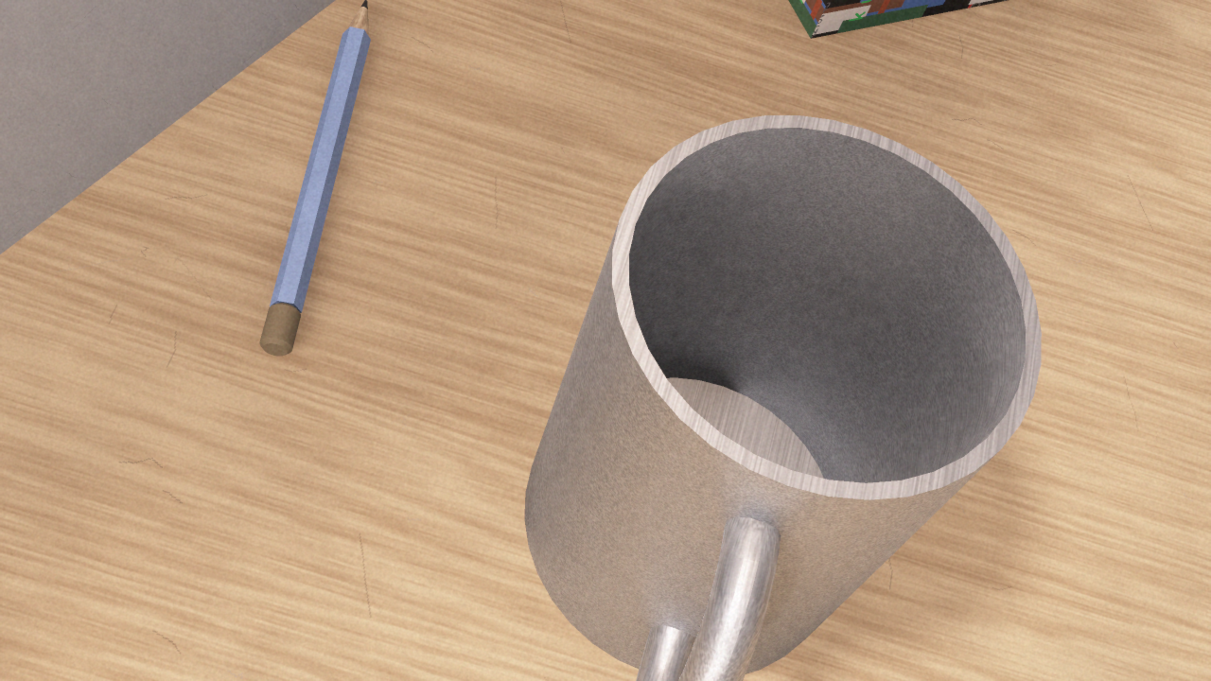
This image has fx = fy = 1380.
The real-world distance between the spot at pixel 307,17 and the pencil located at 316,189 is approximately 0.063m.
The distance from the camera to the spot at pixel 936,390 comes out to 0.285m.
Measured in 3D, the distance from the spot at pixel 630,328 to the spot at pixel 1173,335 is 0.225m.
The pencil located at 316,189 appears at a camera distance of 0.352m.
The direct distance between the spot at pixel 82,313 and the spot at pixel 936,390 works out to 0.200m.
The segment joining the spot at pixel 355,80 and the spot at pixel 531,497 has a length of 0.131m.
